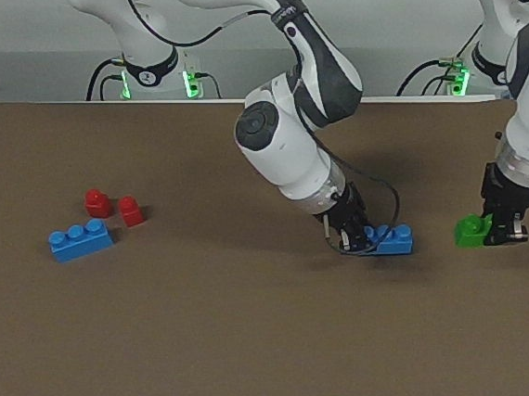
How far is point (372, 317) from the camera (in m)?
0.948
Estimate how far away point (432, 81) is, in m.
1.445
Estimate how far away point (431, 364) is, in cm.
90.3
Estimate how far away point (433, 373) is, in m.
0.896
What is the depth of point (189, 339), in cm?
92.1
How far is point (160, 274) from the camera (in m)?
0.991
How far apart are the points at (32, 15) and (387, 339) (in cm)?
154.5
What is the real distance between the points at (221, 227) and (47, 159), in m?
0.394
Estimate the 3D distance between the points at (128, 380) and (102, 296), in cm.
16.2
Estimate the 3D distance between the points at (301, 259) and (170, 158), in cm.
35.4
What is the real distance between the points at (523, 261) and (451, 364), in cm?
24.4
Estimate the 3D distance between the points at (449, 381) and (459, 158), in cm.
46.6
